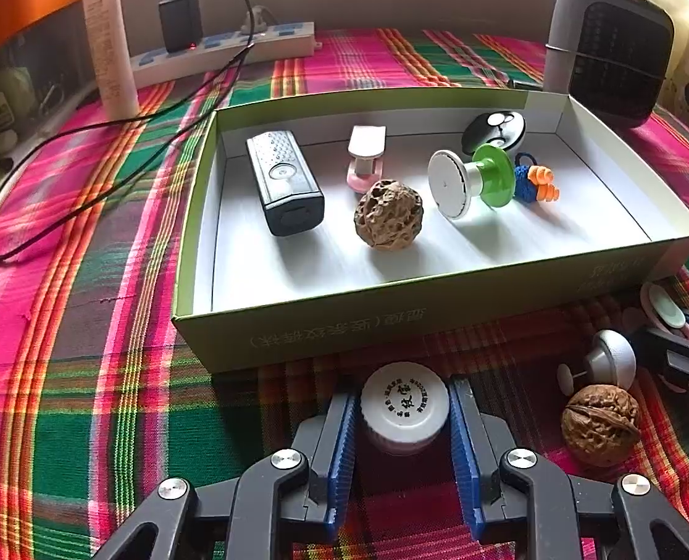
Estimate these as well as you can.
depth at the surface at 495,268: 11.3 centimetres
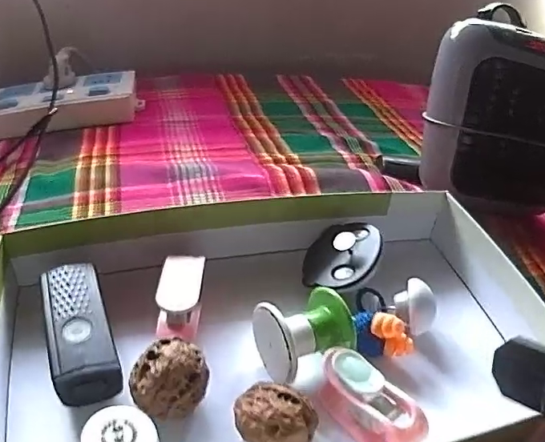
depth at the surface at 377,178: 34.5 centimetres
